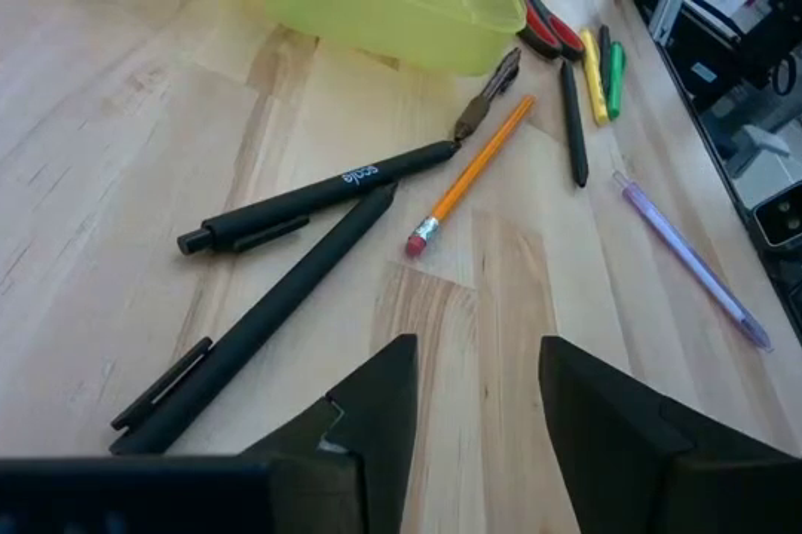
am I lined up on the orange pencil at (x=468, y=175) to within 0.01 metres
No
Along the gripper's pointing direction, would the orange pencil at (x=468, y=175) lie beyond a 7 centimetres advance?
Yes
